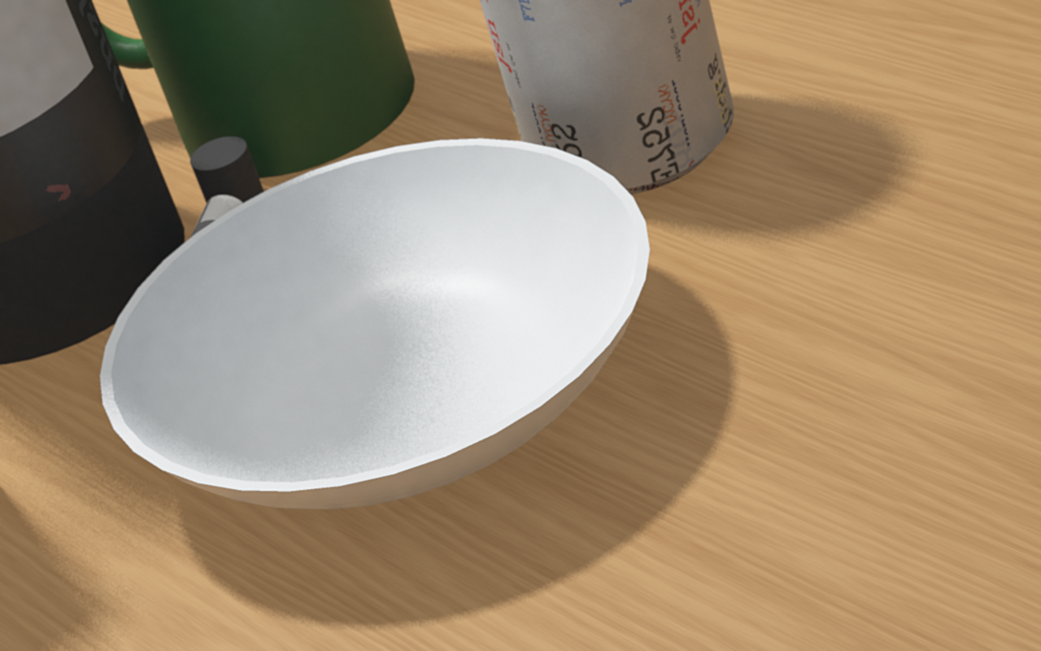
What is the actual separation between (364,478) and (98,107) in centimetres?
17.6

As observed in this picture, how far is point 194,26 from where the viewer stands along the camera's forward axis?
0.676 meters

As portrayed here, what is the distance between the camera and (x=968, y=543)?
501mm

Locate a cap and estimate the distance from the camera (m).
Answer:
(226, 169), 0.682 m

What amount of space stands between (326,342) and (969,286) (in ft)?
0.569

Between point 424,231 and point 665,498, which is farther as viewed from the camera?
point 424,231

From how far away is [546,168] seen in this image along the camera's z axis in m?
0.613

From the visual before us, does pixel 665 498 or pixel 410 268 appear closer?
pixel 665 498

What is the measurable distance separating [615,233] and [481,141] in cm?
5.9

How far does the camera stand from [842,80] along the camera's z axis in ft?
2.192

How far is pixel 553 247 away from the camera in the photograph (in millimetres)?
609

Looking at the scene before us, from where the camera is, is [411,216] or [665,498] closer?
[665,498]

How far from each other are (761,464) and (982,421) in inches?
2.08

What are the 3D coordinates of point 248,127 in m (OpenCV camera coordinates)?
(-0.084, -0.061, 0.696)

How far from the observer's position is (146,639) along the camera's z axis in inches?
21.46

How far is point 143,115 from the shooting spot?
0.760 m

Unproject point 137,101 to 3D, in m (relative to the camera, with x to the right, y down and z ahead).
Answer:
(-0.130, -0.076, 0.769)

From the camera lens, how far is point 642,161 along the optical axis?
634mm
